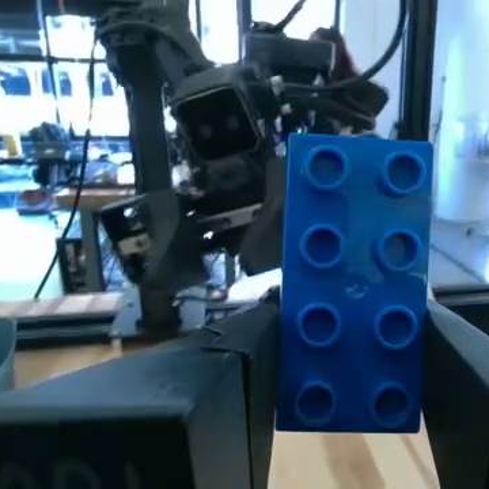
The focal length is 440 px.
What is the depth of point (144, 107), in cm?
52.9
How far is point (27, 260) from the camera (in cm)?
338.7
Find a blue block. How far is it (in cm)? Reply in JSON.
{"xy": [357, 283], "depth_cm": 9.3}
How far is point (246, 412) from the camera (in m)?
0.059
